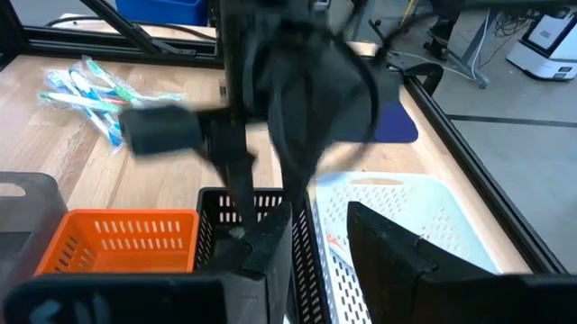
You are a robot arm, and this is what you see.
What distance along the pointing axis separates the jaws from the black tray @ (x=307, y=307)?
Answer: About 3.8 inches
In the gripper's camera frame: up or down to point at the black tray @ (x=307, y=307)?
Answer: Down
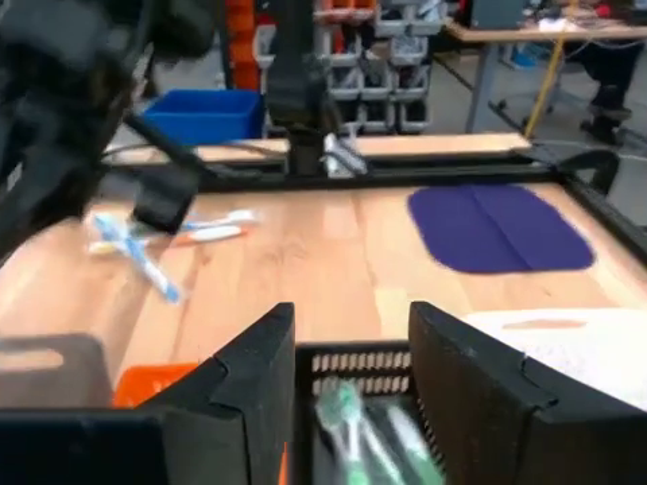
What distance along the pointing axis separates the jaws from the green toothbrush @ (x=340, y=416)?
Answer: About 5.8 inches
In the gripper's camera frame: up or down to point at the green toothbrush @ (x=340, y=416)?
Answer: Down
